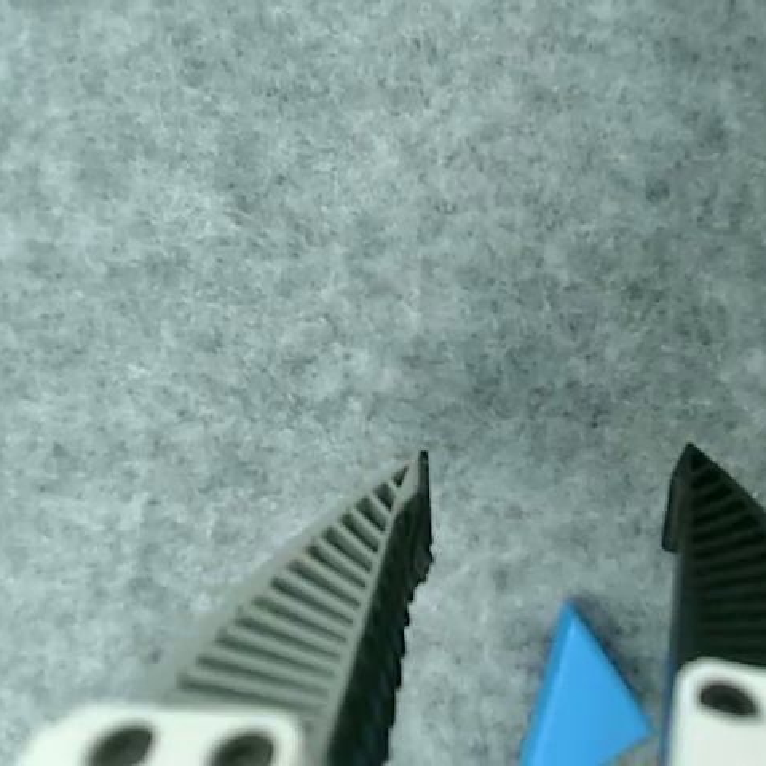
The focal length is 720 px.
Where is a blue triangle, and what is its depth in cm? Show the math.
Position in the image: (583, 702)
Endpoints: (543, 683), (644, 712)
Size in pixels = √((644 - 543)² + (712 - 683)²) = 105 px
Physical size ≈ 2.1 cm
Distance = focal length · physical size / size in pixels = 720 · 2.1 / 105 = 14.4 cm
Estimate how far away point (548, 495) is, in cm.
14.3
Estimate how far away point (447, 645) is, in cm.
14.7
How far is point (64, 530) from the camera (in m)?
0.134
